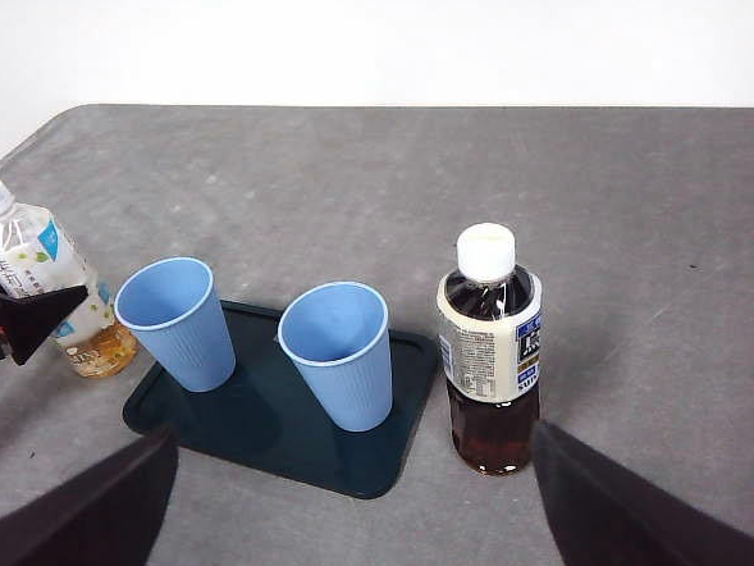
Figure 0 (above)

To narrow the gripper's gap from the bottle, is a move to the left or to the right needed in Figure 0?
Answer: Left.
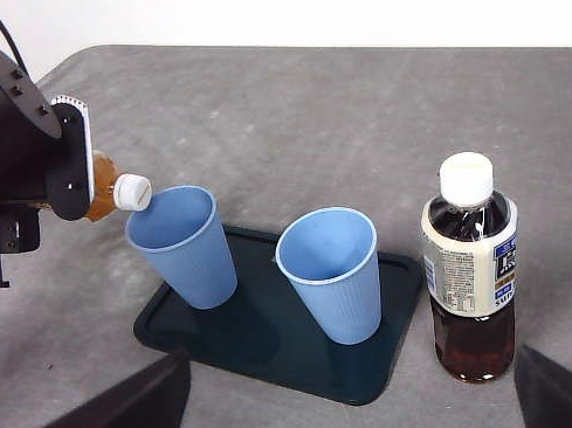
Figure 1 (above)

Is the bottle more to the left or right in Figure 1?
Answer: Right.
